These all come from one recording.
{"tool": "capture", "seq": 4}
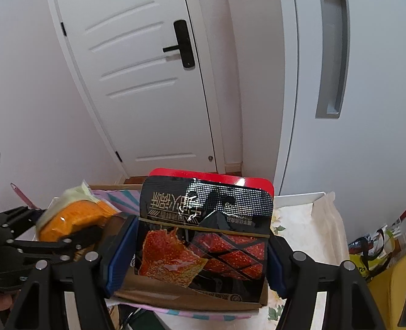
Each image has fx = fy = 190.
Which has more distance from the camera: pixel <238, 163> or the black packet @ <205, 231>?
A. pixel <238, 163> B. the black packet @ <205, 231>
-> A.
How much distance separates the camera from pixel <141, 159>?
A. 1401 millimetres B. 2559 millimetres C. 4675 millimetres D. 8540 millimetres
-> A.
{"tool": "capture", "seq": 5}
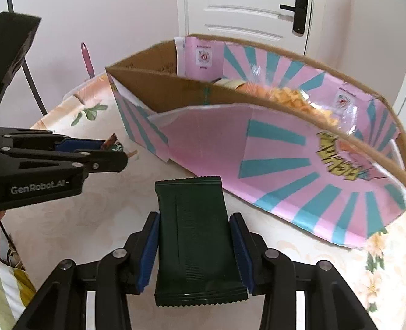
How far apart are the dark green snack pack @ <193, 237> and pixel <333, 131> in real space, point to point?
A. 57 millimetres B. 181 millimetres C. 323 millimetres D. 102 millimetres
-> D.
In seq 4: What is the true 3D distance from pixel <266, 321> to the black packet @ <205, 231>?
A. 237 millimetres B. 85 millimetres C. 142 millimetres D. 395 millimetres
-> A.
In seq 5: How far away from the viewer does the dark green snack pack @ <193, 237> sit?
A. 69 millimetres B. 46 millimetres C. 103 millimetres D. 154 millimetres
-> C.
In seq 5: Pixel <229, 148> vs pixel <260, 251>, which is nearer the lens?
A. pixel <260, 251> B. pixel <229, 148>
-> A.
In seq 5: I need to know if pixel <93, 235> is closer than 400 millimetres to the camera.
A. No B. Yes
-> B.
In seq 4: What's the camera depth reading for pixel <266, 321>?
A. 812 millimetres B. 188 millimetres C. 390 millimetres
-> B.
